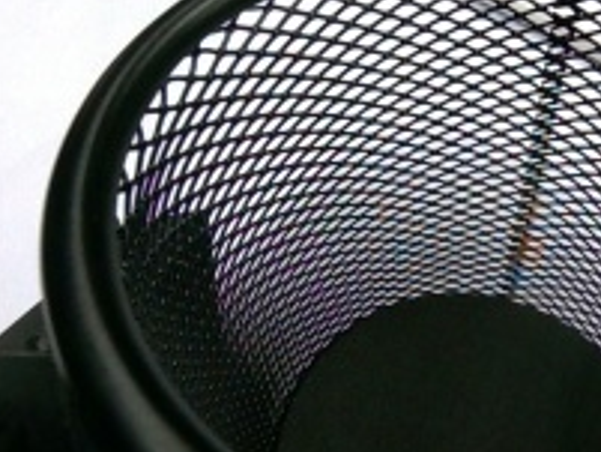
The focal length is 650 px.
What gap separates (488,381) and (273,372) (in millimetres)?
47

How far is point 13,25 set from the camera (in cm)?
26.6

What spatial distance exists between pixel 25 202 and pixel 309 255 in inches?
4.23

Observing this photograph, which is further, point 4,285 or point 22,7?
point 22,7

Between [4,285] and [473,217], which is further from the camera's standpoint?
[4,285]

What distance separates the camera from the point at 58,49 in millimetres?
254

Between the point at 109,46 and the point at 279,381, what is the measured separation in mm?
165

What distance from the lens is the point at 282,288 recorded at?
129mm

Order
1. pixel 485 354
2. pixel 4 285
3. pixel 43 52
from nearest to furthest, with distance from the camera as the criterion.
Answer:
pixel 485 354 < pixel 4 285 < pixel 43 52

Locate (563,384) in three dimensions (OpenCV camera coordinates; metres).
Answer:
(0.057, 0.035, 0.136)

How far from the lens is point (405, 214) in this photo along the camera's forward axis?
14.3cm

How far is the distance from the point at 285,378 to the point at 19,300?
81 millimetres

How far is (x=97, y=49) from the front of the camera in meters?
0.25

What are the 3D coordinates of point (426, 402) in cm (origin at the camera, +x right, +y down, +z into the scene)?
(2.7, 3.7, 13.6)

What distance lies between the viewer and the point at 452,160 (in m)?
0.14

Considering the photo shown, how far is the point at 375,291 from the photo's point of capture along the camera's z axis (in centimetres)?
15.4

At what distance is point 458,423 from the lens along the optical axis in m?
0.13
